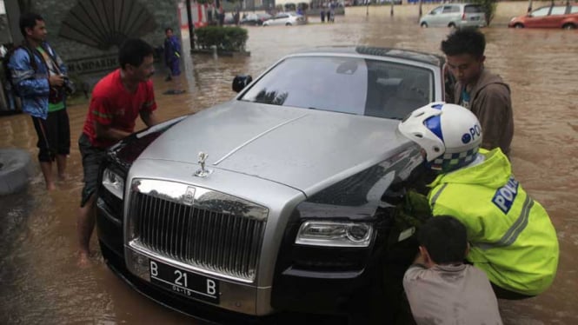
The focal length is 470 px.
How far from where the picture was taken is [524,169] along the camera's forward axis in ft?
19.4

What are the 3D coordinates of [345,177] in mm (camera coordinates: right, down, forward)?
(302, 81, 2496)

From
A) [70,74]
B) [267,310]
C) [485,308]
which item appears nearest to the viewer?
[485,308]

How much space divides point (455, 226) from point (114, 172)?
1995 millimetres

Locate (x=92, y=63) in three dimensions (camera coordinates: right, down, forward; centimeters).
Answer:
(-473, -237, 1125)

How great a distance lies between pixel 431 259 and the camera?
2.09 meters

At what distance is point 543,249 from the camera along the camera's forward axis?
7.33 feet

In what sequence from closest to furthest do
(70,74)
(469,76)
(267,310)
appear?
(267,310), (469,76), (70,74)

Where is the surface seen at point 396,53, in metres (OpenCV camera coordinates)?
(0.98, -0.99, 4.25)

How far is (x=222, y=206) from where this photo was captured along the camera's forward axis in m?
2.32

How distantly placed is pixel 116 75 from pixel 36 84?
1.61 metres

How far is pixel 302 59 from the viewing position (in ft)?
14.3

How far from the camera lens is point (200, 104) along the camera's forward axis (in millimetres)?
9750

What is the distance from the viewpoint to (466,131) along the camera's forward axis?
233 cm

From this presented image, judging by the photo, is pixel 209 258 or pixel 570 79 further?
pixel 570 79

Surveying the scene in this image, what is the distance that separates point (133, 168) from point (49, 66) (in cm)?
287

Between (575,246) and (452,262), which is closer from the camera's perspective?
(452,262)

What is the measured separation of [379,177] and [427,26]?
30.6m

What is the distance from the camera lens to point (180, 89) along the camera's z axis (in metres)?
11.7

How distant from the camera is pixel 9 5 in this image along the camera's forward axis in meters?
9.16

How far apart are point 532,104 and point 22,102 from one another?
868 centimetres

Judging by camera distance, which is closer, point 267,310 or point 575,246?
point 267,310

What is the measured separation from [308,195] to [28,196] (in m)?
3.95
